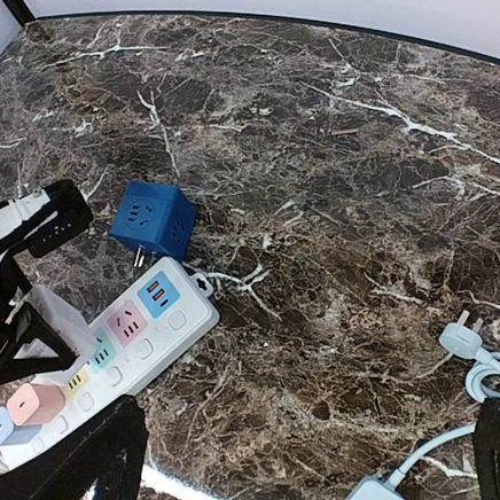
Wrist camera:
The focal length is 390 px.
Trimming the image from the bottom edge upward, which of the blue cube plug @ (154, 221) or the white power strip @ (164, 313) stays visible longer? the blue cube plug
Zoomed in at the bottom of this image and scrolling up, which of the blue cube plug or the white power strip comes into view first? the white power strip
